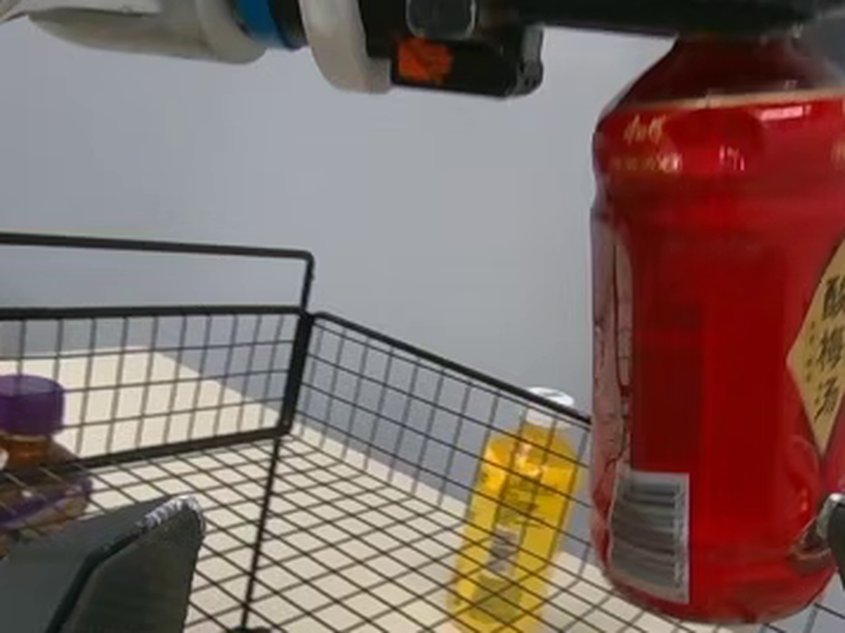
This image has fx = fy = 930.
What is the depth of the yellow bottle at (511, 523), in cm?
55.6
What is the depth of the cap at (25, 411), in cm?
36.3
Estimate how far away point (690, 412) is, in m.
0.191
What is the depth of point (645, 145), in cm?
17.9
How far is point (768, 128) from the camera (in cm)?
16.9
